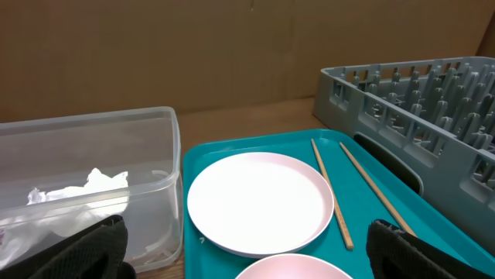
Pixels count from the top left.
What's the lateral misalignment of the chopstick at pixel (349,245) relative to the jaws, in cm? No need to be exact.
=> Right 11 centimetres
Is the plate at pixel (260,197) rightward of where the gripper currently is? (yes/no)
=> Yes
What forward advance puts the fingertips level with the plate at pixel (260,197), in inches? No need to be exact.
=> 8 inches
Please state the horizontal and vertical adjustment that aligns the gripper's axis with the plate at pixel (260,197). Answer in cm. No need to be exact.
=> Right 2 centimetres and down 15 centimetres
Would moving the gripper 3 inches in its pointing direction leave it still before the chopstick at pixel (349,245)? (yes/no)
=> Yes
